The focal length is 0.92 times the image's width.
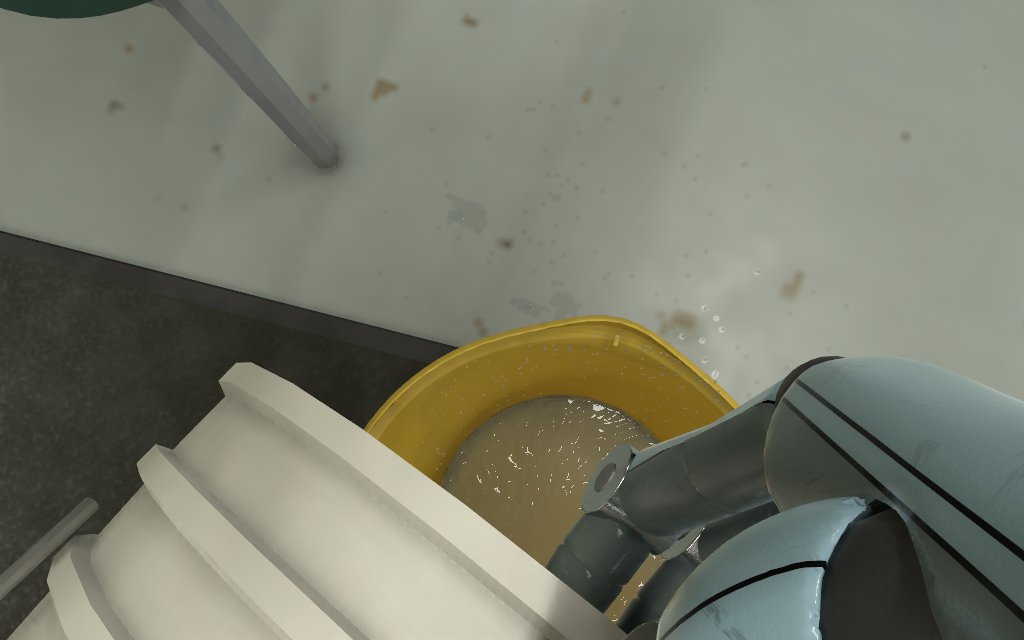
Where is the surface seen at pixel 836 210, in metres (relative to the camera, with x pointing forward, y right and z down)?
(0.821, 0.281, -0.095)

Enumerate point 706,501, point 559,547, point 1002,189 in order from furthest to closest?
1. point 1002,189
2. point 559,547
3. point 706,501

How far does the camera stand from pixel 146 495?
0.884 feet

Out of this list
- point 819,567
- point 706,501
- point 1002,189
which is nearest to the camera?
point 819,567

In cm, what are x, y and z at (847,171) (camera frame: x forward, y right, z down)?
(82.4, 29.1, -12.9)

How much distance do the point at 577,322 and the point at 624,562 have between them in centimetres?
36.1

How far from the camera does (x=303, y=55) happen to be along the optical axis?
86.4 centimetres

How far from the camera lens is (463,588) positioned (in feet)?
0.65

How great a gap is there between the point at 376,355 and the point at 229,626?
0.62 metres

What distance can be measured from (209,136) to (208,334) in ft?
0.59

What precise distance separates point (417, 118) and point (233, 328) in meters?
0.25

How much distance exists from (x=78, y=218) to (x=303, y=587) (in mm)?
759

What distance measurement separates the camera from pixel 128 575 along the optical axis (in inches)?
9.27

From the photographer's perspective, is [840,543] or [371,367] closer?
[840,543]

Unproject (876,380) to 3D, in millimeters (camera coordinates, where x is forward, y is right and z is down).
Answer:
(127, 49, 8)

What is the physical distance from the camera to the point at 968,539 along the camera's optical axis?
0.09m

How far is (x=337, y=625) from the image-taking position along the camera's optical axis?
0.634ft

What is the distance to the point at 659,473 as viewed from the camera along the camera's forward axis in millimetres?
180

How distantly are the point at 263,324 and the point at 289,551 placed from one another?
2.119ft

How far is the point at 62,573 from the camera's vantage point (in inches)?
9.81

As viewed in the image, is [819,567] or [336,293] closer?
[819,567]

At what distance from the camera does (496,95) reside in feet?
2.79

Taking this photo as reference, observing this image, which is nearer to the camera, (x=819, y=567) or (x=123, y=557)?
(x=819, y=567)
